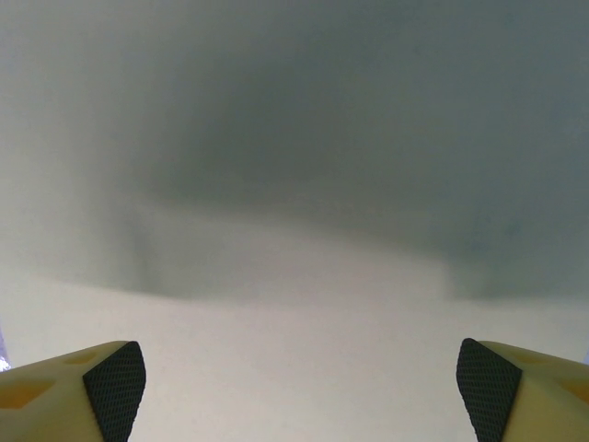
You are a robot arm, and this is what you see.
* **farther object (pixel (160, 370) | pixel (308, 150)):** pixel (160, 370)
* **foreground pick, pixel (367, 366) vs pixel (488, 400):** pixel (488, 400)
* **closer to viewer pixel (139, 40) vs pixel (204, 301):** pixel (139, 40)
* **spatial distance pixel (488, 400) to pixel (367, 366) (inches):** 1.8
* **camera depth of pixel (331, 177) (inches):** 3.8
